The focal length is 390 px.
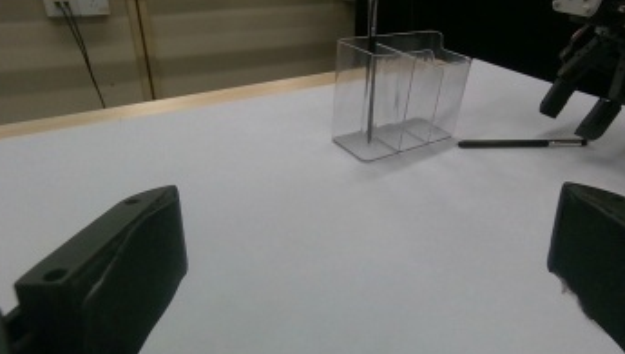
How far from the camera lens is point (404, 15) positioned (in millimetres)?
1467

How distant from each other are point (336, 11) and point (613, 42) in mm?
1530

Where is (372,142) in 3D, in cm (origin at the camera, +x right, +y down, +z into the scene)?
(5.5, -3.1, 35.8)

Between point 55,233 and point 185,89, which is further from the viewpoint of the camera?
point 185,89

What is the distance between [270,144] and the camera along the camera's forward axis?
15.45 inches

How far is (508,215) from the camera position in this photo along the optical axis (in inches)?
12.02

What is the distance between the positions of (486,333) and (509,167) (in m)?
0.21

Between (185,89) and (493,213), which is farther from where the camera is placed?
(185,89)

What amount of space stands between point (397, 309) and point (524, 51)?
3.758 ft

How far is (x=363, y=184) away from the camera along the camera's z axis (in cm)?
33.7

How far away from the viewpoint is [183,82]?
1.52 meters

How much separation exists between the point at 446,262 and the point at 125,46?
55.53 inches

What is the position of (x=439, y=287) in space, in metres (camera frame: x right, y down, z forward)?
(0.079, 0.068, 0.240)

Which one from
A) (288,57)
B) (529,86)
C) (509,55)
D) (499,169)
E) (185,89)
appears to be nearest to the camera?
(499,169)

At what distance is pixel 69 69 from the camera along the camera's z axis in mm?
1293

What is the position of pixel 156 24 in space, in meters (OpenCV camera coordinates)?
(-0.541, -0.530, 1.382)

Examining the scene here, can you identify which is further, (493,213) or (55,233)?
(493,213)

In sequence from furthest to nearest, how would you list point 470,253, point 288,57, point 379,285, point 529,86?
point 288,57, point 529,86, point 470,253, point 379,285

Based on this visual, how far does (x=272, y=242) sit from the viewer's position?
0.888 ft

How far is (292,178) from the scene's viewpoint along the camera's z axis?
0.34m

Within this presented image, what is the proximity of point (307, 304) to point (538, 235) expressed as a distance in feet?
0.61

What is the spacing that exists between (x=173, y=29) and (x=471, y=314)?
146.4 cm

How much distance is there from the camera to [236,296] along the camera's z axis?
23.0 cm
